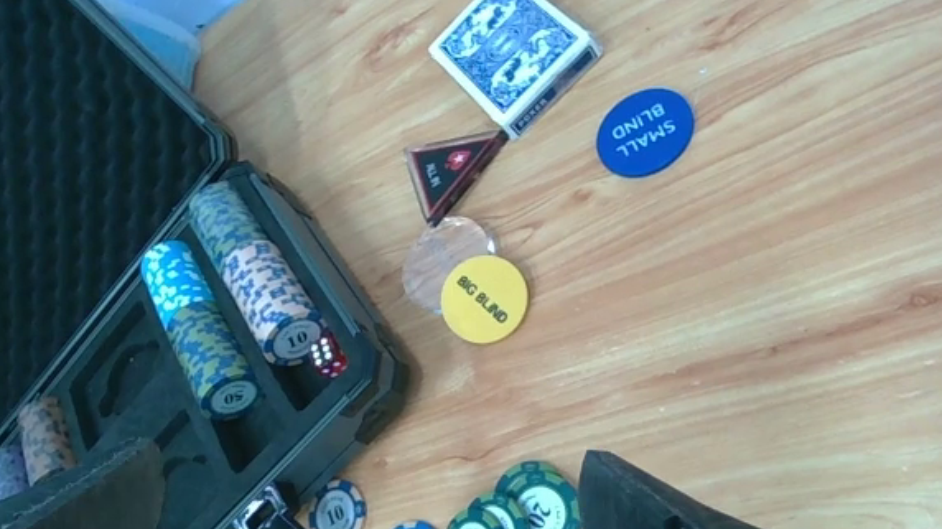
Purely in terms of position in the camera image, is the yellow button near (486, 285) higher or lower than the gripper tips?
higher
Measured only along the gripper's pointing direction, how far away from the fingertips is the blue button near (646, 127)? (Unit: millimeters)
roughly 245 millimeters
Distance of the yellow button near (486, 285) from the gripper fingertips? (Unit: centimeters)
roughly 24.6 centimeters
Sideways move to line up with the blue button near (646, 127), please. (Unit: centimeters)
13.3 centimeters to the right
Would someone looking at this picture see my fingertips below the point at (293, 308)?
yes
